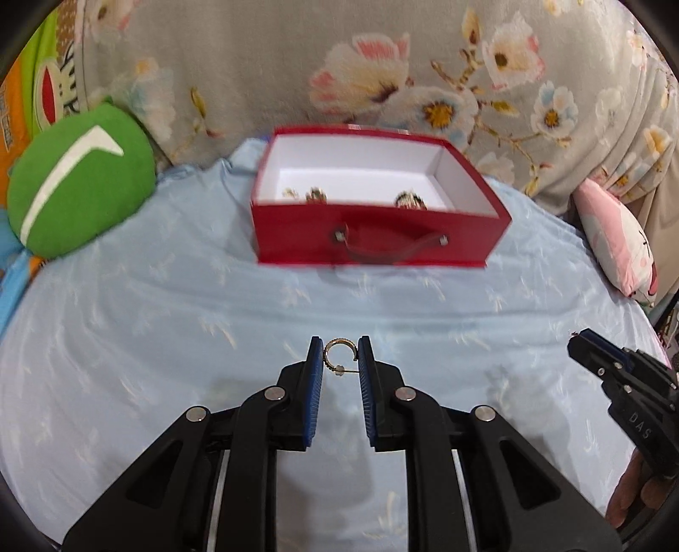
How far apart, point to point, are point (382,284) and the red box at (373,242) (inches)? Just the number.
2.0
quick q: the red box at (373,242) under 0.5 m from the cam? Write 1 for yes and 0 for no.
1
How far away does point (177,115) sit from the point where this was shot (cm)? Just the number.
37.3
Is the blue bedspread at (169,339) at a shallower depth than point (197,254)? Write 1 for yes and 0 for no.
1
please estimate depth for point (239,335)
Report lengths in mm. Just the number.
237
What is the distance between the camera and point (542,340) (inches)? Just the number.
10.3
